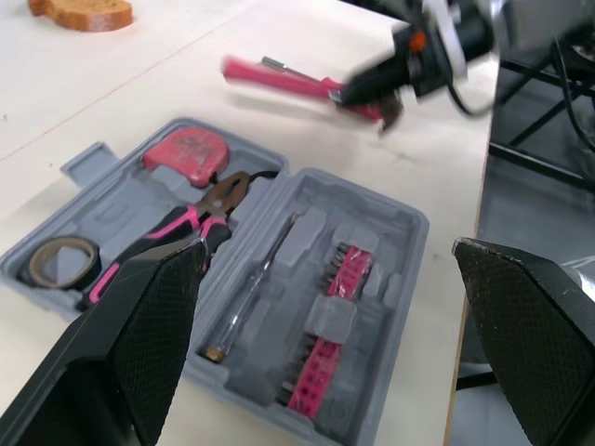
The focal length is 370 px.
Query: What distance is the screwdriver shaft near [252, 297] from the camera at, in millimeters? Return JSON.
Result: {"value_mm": 245}
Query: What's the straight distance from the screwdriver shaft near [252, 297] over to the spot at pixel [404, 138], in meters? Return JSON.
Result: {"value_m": 0.264}
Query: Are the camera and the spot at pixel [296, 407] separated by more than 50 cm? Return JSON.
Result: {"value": false}
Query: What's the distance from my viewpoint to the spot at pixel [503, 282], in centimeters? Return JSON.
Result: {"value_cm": 8.1}
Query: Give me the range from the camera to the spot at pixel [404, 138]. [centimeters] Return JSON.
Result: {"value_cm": 41.0}
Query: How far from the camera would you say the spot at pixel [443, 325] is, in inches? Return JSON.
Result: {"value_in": 10.6}
